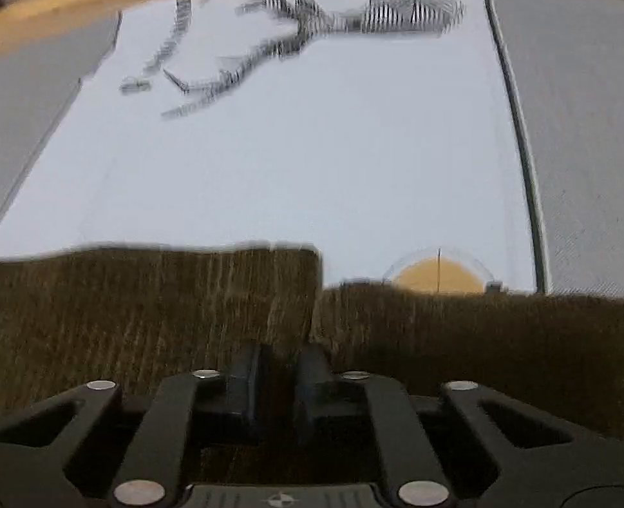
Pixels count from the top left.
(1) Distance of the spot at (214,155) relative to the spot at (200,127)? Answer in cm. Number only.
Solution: 3.2
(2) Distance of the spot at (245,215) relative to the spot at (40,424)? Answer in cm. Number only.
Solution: 17.6
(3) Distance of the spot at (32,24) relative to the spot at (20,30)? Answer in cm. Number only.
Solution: 2.2
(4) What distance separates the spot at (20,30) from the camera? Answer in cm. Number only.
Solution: 42.9
